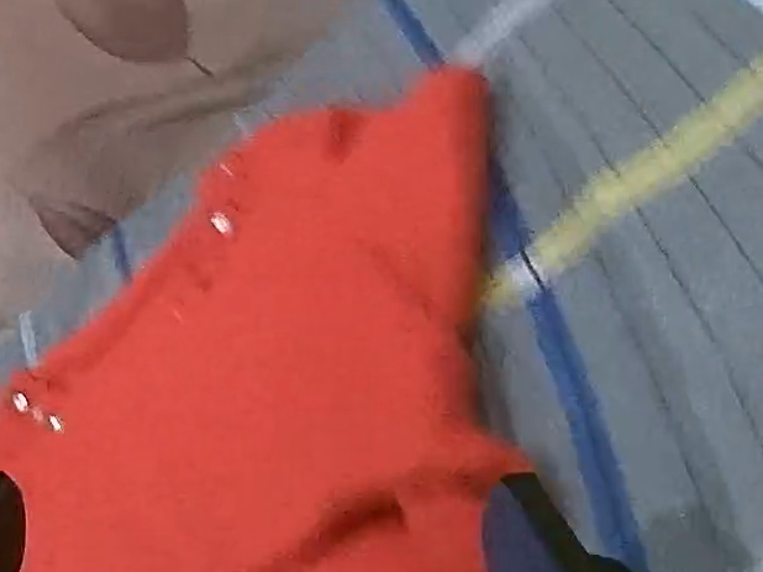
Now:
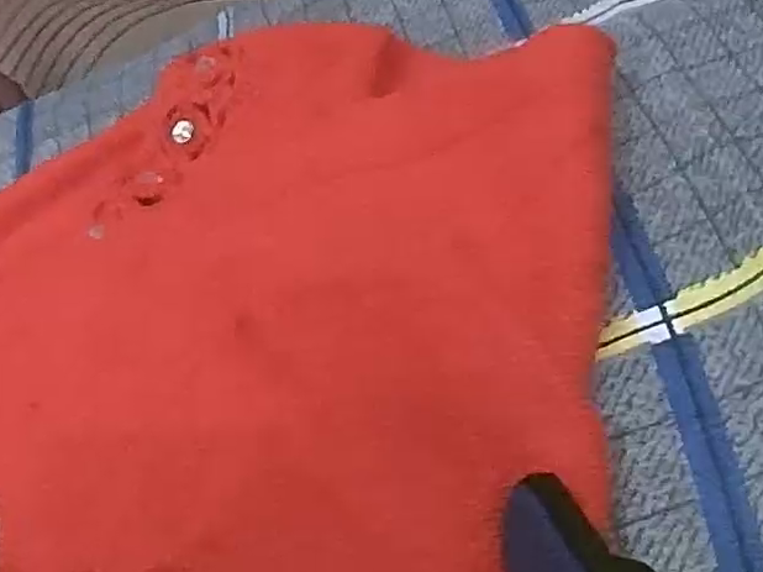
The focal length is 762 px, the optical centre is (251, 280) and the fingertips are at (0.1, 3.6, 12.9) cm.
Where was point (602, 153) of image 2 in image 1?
[485, 154]
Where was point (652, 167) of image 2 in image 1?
[523, 152]
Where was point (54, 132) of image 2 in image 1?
[142, 244]
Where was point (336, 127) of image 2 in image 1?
[318, 190]
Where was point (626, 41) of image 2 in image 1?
[499, 50]
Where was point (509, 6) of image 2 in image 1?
[425, 46]
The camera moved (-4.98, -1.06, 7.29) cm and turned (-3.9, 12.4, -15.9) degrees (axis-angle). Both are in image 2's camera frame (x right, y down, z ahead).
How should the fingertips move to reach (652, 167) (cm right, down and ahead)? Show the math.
Match in image 1: (523, 152)
Lens distortion: too large to triangulate
Depth: about 15.9 cm
Right of the camera: about 9.4 cm
Down from the camera: about -2.6 cm
Offset = (right, down, depth) - fingertips = (9.4, -2.6, 15.9) - (0.1, 3.6, 12.9) = (9.3, -6.2, 3.0) cm
Would closing now pinch that exact spot? no
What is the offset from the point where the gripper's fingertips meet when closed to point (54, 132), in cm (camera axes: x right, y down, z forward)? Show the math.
Match in image 1: (142, 244)
Lens distortion: too large to triangulate
Depth: about 31.9 cm
Right of the camera: about -8.6 cm
Down from the camera: about -6.4 cm
Offset = (right, down, depth) - fingertips = (-8.6, -6.4, 31.9) - (0.1, 3.6, 12.9) = (-8.7, -10.0, 19.0) cm
Would closing now pinch that exact spot? no
